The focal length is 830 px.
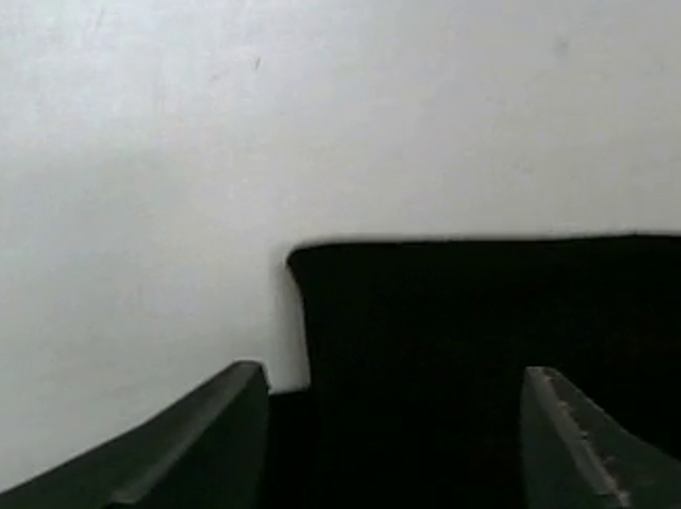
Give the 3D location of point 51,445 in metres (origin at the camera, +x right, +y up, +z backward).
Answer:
(-0.081, -0.054, -0.236)

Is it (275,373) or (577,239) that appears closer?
(275,373)

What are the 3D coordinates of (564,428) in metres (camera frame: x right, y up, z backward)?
(0.029, -0.023, -0.104)

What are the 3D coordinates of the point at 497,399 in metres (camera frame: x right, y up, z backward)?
(0.052, -0.048, -0.268)

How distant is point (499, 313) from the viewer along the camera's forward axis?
0.884 ft

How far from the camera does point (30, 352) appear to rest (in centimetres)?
23.5

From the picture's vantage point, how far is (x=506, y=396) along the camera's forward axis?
0.269 m

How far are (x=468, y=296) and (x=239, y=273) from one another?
0.243ft

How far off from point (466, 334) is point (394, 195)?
5.1 cm

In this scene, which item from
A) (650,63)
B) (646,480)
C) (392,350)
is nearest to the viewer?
(646,480)

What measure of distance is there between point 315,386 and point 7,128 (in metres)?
0.113

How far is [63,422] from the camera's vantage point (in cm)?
23.7

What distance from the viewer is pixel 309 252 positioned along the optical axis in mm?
254

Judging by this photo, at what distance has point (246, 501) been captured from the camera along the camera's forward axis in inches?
5.04

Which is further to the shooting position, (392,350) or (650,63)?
(650,63)

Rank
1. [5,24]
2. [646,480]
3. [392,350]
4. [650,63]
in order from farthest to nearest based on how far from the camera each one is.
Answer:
[650,63]
[392,350]
[5,24]
[646,480]

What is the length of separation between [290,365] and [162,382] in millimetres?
38

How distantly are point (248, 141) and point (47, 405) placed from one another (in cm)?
9.4

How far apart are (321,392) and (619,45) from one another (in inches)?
6.17

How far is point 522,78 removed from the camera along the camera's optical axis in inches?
10.71

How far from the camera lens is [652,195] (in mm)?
286

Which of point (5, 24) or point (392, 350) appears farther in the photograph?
point (392, 350)

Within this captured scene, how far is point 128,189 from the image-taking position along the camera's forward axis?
0.241m
